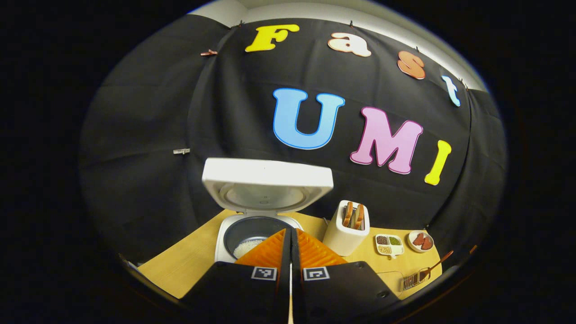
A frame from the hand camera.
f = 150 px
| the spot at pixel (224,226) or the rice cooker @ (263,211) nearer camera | the spot at pixel (224,226) |
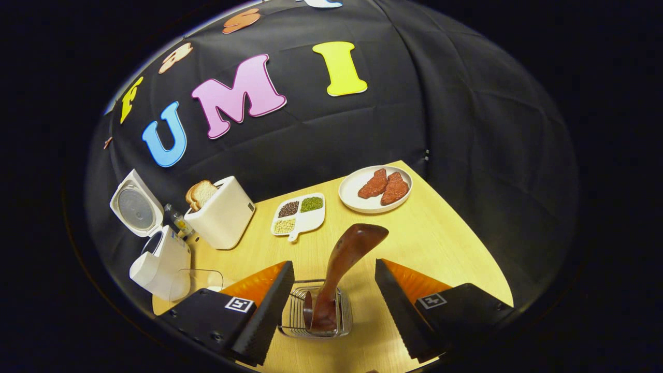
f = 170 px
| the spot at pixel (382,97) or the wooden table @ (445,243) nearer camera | the wooden table @ (445,243) |
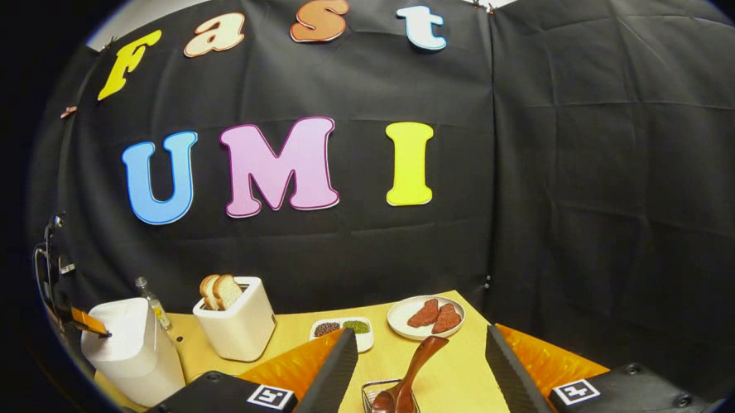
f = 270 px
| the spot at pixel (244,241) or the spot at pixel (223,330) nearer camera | the spot at pixel (223,330) |
